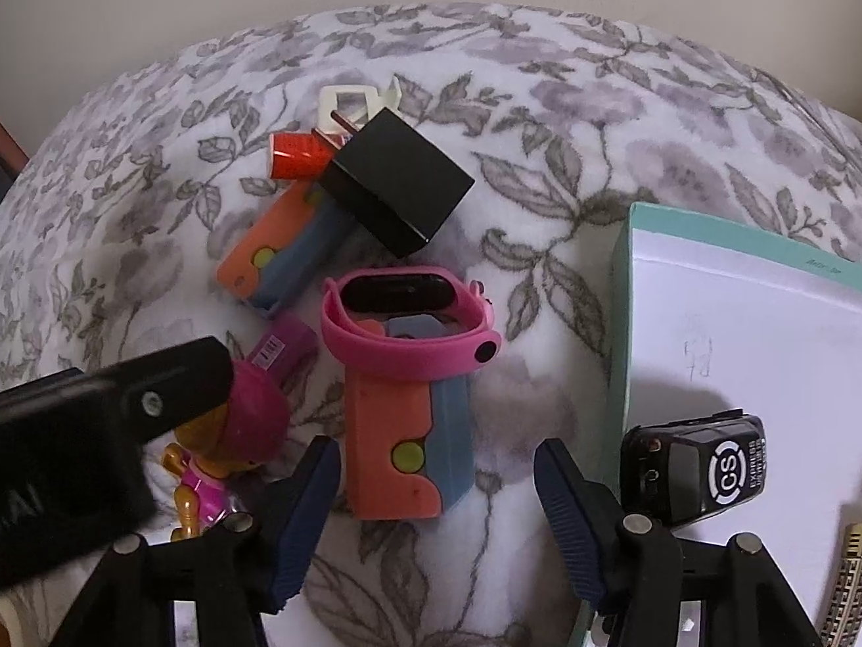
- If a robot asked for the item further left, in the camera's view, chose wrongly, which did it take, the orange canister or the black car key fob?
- The black car key fob.
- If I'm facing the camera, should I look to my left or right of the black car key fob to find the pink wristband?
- Right.
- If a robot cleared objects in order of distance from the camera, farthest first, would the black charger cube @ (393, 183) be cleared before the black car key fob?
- Yes.
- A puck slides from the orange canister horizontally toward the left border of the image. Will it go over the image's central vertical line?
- No.
